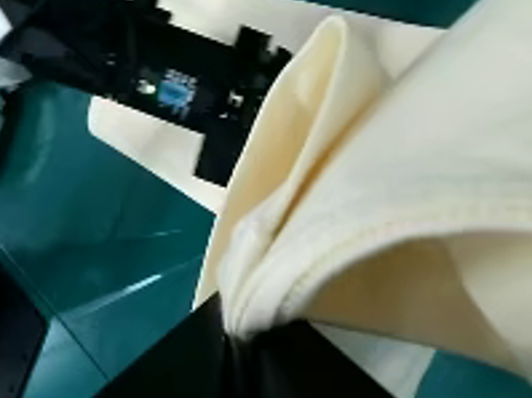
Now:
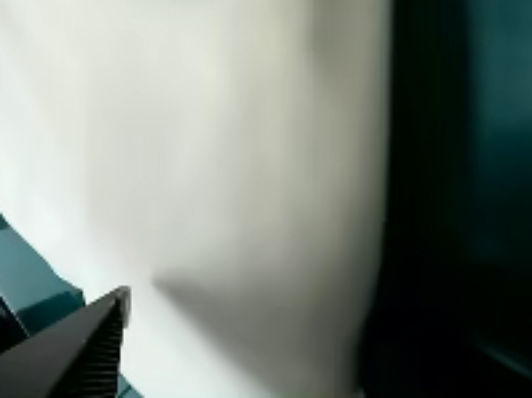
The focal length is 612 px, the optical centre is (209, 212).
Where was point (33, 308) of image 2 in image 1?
[50, 245]
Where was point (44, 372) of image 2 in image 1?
on the gripper
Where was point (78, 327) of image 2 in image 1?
on the gripper
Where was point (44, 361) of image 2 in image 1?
on the gripper
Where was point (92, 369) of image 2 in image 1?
on the gripper
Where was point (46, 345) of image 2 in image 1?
on the gripper
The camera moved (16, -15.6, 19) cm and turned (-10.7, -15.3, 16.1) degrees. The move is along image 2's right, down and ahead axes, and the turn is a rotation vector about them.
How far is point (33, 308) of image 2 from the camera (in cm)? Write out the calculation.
Match in image 1: (50, 245)
Lens distortion: small
Corrected for the turn = (50, 245) rotated by (10.7, 15.3, -16.1) degrees = (214, 151)
Disparity in x = 214 - 33 = 181 px
Pixels from centre = 214 - 209 = 5 px
Depth = (focal length * move right - pixels from centre * move ahead) / disparity = (612 * 16 - 5 * 19) / 181 = (9792 - 95) / 181 = 9697 / 181 = 53.6 cm
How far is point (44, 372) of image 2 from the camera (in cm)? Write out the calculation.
Match in image 1: it moves with the camera, so can't triangulate
Depth ≈ 11.7 cm
